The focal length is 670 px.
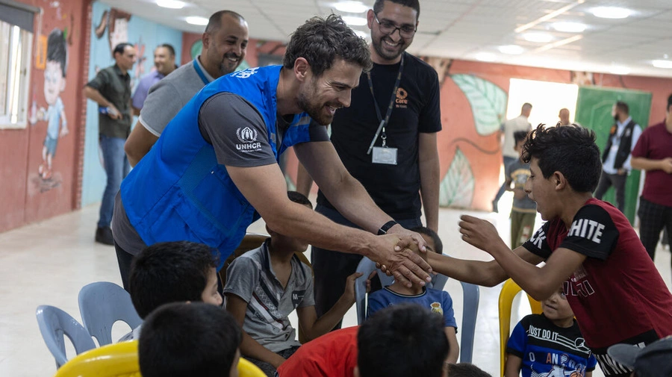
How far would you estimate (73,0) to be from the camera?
7488 mm

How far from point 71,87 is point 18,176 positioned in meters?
1.64

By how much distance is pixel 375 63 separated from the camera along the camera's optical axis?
2.96 metres

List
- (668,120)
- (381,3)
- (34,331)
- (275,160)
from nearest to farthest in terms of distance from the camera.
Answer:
(275,160) < (381,3) < (34,331) < (668,120)

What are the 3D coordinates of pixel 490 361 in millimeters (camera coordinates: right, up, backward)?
(888, -998, -3830)

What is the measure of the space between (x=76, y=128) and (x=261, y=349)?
6414 millimetres

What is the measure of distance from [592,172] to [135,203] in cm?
141

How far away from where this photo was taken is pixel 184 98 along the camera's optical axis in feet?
9.48

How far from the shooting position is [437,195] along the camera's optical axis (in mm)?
3139

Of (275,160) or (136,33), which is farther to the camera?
(136,33)

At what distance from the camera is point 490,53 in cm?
1097

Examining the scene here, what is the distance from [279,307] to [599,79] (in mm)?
11412

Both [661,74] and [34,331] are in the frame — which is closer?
[34,331]

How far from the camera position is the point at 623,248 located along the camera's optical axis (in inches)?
77.6

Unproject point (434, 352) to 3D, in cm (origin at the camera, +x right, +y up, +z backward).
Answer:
(21, -34, -138)

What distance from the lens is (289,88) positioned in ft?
6.73

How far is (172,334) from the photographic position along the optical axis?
1.24 meters

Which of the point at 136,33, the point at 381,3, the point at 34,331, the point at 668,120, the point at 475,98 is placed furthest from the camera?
the point at 475,98

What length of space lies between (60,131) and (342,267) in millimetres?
5563

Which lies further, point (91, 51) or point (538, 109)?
point (538, 109)

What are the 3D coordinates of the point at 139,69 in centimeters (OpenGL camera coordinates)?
(-297, 180, -1002)

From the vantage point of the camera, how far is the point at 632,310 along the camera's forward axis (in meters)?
1.98

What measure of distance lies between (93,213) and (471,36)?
5407 millimetres
